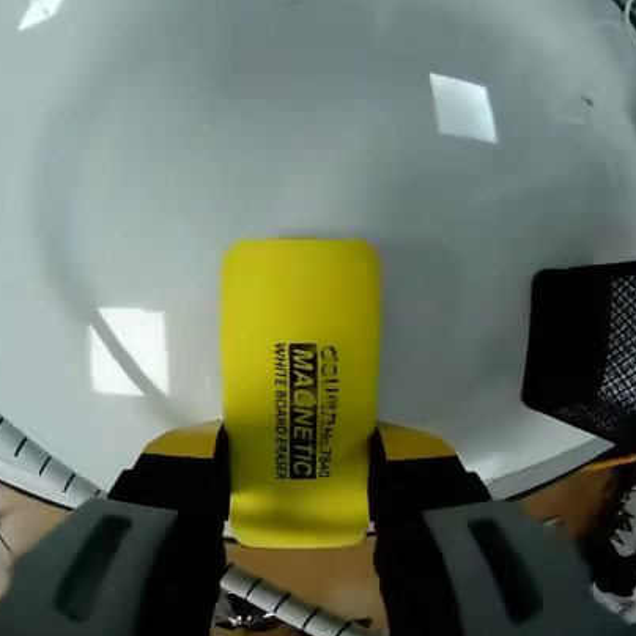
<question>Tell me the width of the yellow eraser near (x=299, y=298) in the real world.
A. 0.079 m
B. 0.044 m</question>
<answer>B</answer>
